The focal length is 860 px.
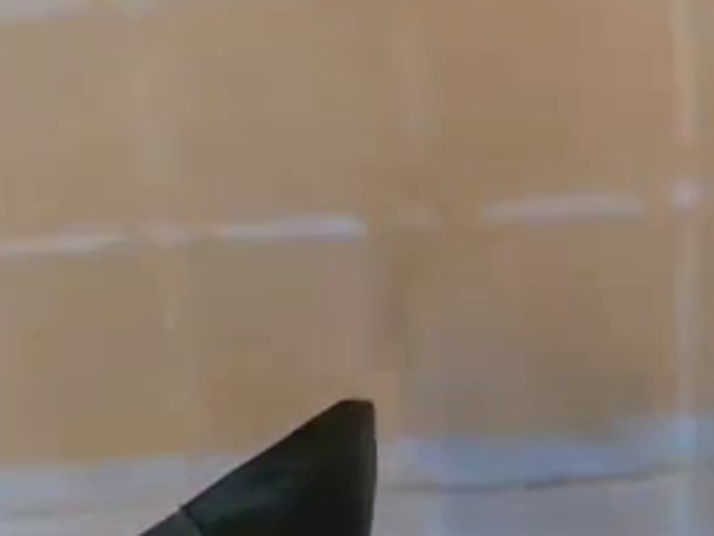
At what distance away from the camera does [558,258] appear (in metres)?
0.12

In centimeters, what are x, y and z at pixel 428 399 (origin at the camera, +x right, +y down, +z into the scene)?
(1.0, 1.9, 12.1)

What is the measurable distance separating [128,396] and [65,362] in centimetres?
1.0

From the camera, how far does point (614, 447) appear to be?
119 millimetres

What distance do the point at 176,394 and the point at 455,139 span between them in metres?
0.05

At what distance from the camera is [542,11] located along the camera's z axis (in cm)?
11.0

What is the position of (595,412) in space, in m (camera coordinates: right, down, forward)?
(0.034, 0.020, 0.118)

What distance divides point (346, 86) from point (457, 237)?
0.081ft

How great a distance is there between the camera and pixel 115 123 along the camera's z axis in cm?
12.1

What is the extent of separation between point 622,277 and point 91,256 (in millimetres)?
73

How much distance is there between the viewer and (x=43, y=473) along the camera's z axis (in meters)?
0.13

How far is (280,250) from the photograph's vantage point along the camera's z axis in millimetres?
121

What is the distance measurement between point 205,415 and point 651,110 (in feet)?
0.24

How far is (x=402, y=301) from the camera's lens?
0.12 meters

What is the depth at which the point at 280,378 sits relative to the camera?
0.407 ft

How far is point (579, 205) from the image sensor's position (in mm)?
113

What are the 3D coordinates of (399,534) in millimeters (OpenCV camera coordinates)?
(7, 39, 126)
